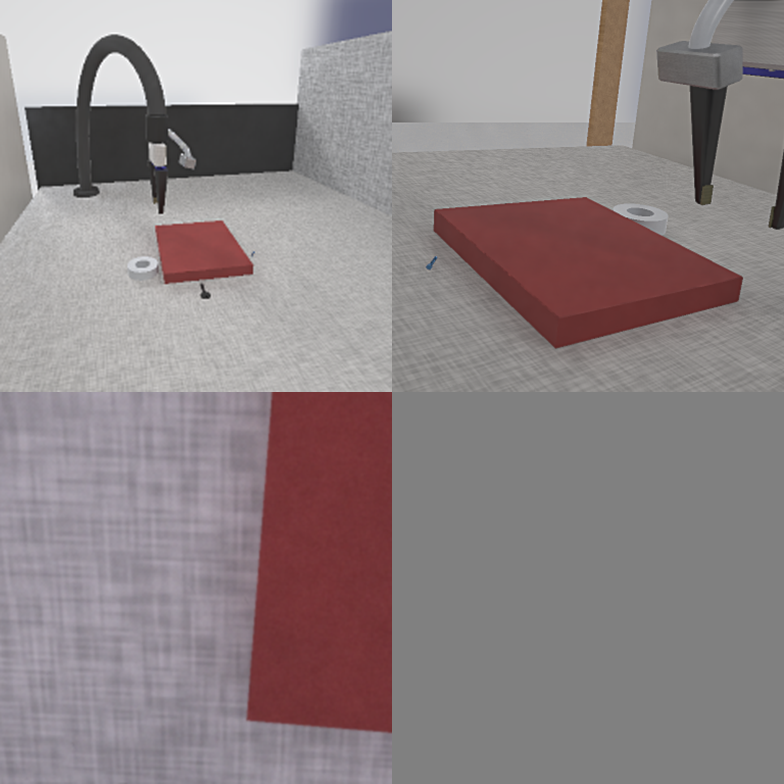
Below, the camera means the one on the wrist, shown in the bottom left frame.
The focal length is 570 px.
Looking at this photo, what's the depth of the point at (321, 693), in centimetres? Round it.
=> 17
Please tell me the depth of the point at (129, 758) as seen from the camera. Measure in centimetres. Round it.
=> 21
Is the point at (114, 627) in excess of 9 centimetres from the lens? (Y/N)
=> Y
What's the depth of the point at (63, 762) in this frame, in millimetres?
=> 214
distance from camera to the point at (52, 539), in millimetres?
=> 193
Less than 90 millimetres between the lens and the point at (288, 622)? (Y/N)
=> N
